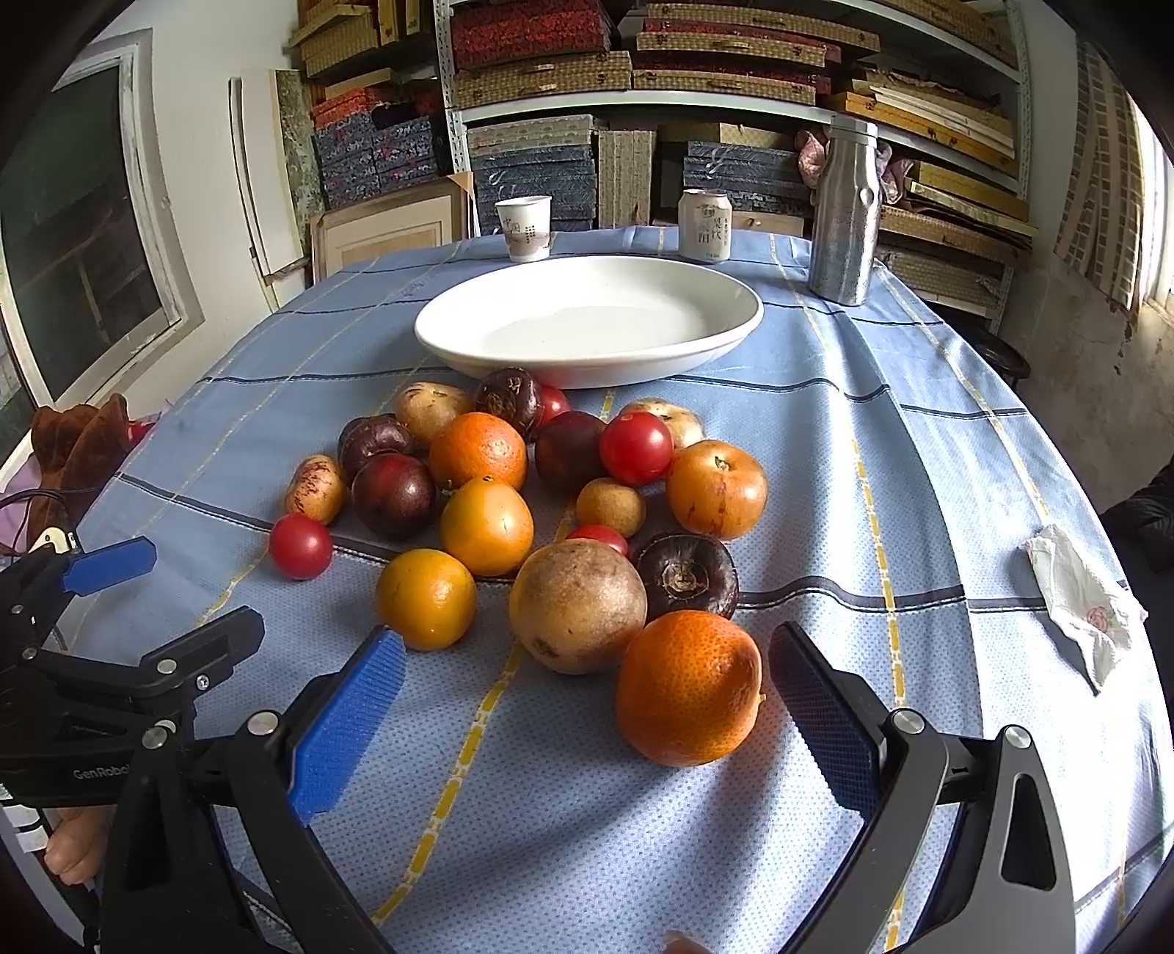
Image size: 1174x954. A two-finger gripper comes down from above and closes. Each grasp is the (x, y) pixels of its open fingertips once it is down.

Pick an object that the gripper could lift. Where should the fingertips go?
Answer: [[587, 682], [777, 735]]

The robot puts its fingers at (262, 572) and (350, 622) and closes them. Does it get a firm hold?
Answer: No

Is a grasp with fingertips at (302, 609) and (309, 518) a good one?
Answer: No

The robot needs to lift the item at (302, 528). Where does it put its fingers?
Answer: [[265, 555], [356, 559]]

